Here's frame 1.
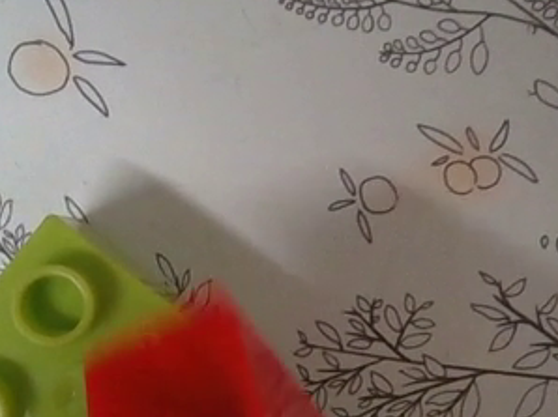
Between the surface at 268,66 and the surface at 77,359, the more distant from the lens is the surface at 268,66.
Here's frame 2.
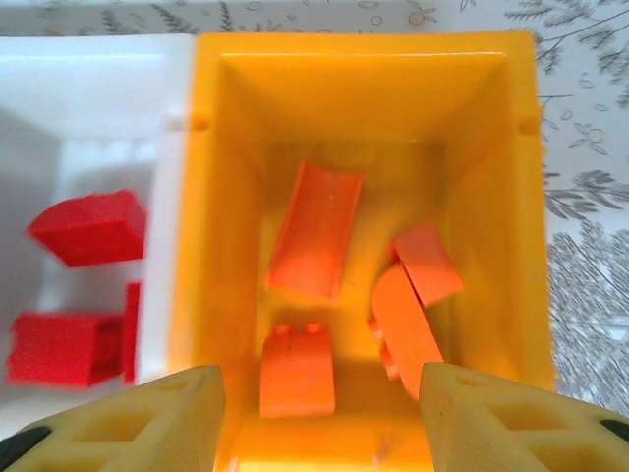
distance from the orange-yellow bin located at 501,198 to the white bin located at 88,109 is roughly 18.1 cm
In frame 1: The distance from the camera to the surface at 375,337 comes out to 10.8 cm.
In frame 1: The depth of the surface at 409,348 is 10.8 cm.
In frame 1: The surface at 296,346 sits 10.7 cm from the camera.
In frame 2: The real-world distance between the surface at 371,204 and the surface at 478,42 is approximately 9.0 cm.
